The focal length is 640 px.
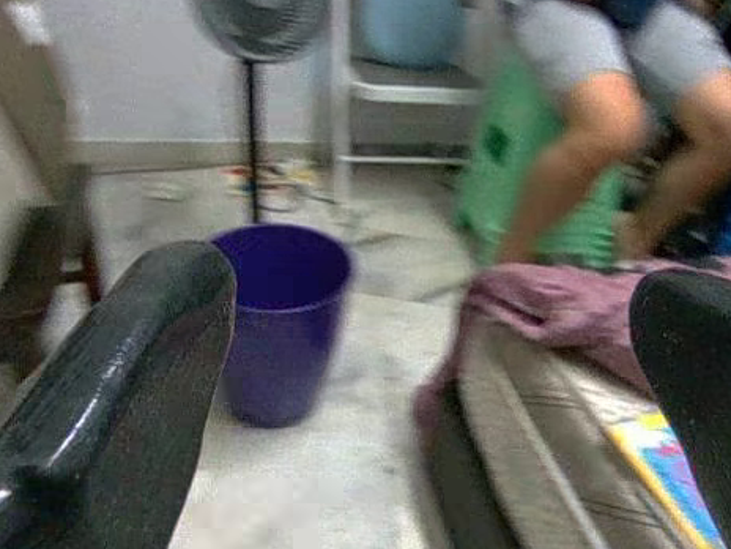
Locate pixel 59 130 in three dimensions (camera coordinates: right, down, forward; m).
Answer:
(-0.362, -0.171, 0.765)

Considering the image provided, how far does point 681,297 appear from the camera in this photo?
89 mm

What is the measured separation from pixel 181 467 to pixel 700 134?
130.6 centimetres

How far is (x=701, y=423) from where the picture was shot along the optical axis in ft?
0.273

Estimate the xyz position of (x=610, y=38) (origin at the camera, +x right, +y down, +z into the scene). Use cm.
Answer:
(45.7, -44.0, 114.9)

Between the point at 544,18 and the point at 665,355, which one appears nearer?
the point at 665,355

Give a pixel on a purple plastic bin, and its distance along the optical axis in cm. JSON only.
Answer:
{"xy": [281, 317], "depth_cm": 92.8}

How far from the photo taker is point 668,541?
542 millimetres

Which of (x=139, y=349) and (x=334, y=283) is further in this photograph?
(x=334, y=283)

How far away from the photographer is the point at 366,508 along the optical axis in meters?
0.995

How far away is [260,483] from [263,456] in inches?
2.04

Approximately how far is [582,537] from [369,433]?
532 millimetres

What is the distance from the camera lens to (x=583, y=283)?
2.451 ft

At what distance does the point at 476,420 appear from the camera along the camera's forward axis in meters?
0.866

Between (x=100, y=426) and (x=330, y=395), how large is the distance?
3.748ft

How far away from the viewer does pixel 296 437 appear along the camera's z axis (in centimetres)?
109.8

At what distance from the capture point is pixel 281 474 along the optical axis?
1036 mm

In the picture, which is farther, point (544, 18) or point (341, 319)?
point (544, 18)
